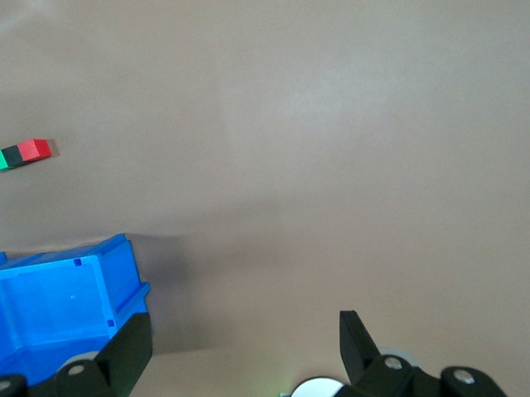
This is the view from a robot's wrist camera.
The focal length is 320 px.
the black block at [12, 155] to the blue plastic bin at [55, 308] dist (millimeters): 340
